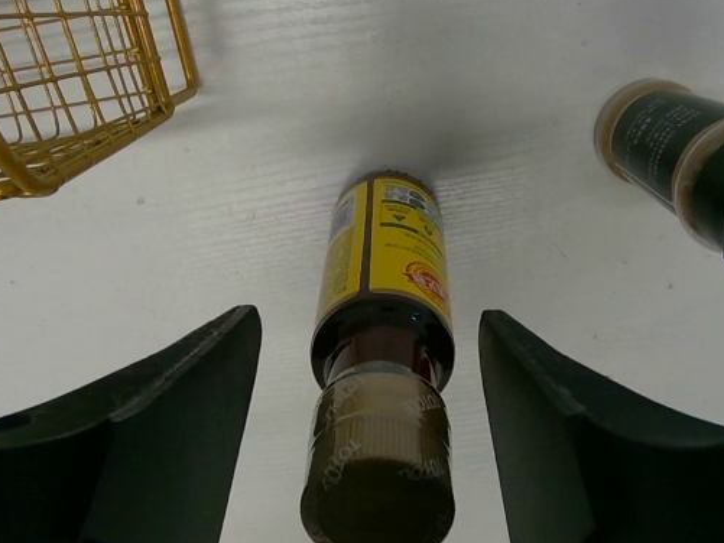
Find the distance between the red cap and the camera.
not found
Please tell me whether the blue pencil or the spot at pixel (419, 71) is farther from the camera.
not in this picture
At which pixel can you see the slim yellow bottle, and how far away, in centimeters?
(379, 267), 15.0 cm
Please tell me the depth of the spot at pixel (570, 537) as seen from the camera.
roughly 7.4 cm
